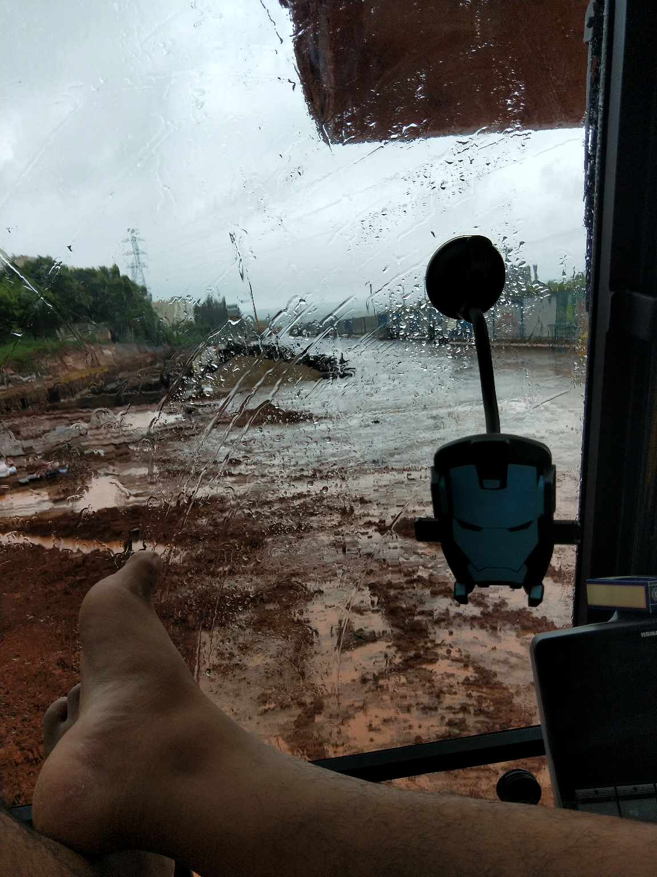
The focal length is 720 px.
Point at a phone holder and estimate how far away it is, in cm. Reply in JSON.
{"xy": [491, 461], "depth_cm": 44.7}
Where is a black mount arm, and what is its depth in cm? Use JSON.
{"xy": [485, 366], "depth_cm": 46.8}
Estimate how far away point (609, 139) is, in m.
0.496
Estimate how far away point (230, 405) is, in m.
0.547
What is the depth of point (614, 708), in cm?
46.1
